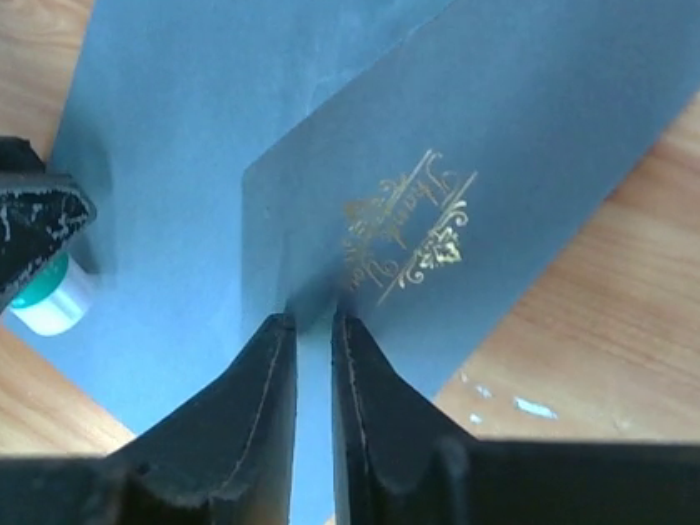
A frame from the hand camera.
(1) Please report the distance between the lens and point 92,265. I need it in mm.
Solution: 183mm
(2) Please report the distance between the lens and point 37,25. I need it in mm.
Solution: 162mm
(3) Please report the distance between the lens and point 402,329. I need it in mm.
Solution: 153mm
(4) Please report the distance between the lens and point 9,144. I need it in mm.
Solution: 166mm
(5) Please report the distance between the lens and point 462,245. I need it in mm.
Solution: 140mm
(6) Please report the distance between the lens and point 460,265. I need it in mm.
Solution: 142mm
